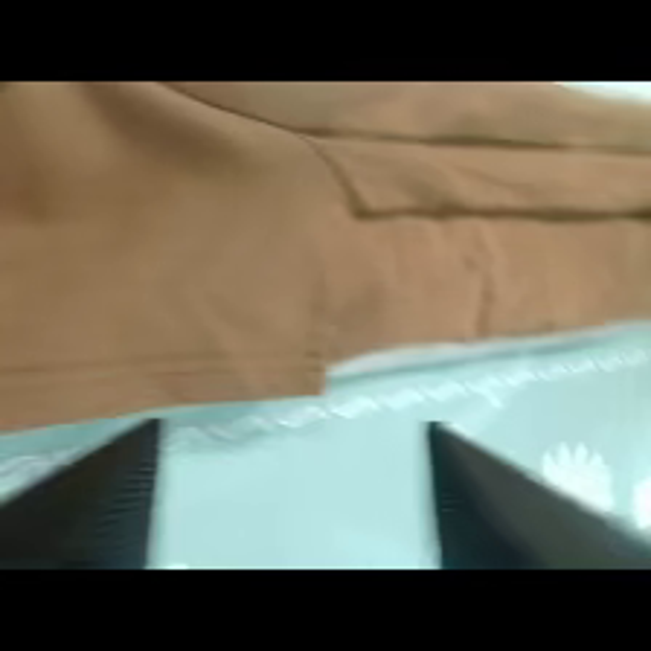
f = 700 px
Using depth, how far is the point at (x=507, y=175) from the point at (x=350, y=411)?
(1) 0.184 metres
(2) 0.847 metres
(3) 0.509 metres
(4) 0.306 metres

1

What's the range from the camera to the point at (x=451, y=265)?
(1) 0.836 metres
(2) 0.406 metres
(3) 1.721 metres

2

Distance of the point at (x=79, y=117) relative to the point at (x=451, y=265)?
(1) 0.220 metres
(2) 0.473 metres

1

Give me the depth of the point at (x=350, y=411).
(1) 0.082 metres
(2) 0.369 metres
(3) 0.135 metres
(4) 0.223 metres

2

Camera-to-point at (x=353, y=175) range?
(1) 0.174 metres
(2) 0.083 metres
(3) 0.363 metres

3

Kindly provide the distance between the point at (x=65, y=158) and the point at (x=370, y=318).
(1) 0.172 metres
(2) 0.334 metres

1

